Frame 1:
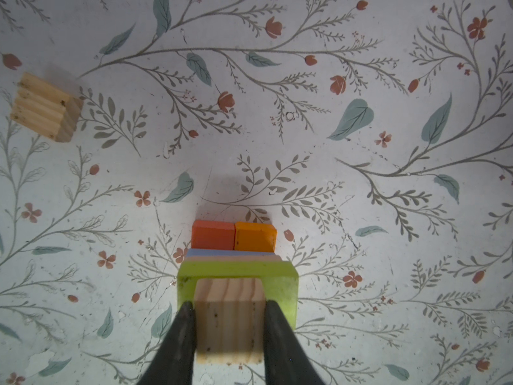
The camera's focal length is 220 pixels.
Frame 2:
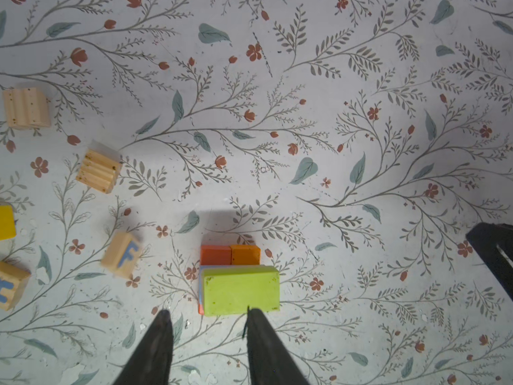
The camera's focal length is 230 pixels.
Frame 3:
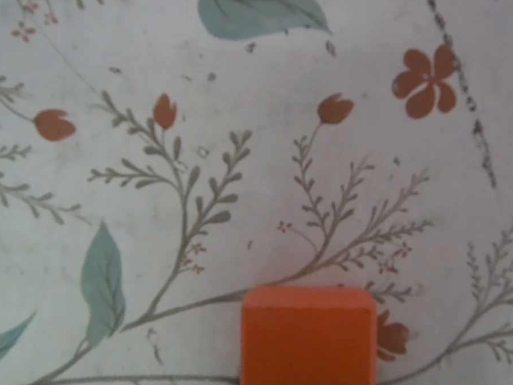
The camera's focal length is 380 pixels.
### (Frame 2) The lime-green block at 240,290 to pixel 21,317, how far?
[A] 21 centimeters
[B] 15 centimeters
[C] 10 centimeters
A

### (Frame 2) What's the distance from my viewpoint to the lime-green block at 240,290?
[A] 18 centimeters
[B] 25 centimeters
A

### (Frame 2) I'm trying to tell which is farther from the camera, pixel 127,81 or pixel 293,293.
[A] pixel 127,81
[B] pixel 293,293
B

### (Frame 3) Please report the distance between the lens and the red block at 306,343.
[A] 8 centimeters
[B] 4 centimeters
A

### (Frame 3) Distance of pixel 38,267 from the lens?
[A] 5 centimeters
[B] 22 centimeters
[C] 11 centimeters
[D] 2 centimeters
C

